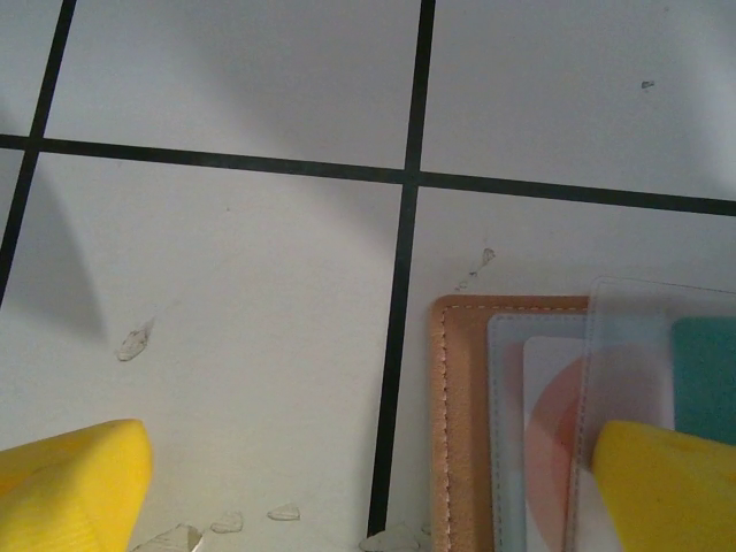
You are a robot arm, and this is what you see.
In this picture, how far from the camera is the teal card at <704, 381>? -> around 9.9 centimetres
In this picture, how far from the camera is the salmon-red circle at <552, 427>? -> around 10.2 centimetres
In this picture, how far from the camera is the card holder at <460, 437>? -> around 10.2 centimetres
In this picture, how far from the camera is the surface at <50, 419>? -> around 10.7 centimetres
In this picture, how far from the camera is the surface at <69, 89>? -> around 12.2 centimetres
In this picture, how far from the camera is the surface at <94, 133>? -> around 11.9 centimetres
